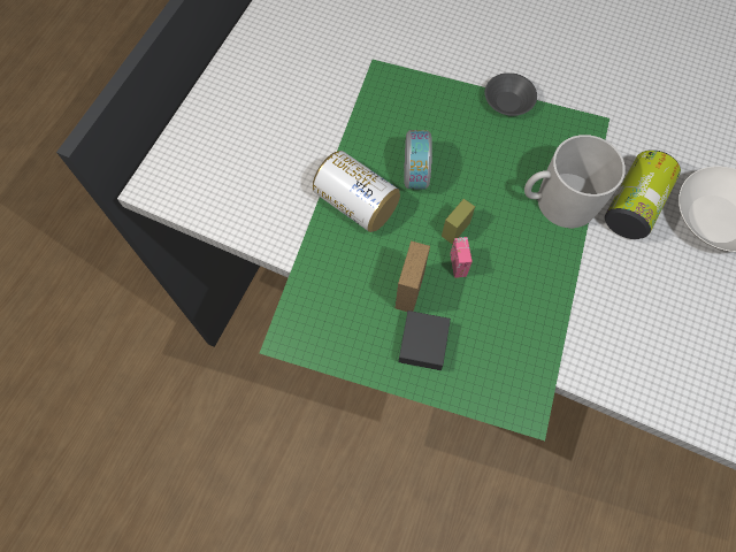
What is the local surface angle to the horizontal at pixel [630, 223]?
90 deg.

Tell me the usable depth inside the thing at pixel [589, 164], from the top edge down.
94 mm.

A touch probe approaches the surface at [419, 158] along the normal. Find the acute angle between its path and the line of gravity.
29 deg.

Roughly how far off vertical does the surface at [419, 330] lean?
90 deg.

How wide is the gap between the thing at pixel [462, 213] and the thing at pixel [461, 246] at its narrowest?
15 mm.

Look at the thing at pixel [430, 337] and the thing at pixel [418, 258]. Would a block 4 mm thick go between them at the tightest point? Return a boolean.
True

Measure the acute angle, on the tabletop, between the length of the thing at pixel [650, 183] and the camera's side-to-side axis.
58 deg.

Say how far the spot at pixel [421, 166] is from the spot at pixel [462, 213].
89 mm.

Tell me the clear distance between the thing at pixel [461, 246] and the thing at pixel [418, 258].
42 mm.

